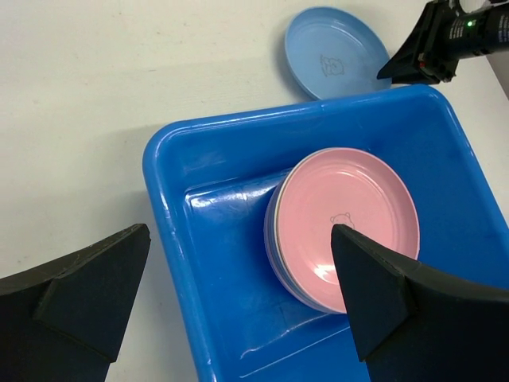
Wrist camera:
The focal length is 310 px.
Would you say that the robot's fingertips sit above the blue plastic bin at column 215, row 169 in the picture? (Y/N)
N.
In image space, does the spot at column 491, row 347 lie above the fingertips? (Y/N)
N.
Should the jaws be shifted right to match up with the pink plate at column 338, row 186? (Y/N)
Y.
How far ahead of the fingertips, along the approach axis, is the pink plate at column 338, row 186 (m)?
0.179 m.
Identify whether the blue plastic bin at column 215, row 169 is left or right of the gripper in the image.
Left.
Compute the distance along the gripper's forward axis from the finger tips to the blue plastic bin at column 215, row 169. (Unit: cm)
17.8 cm.
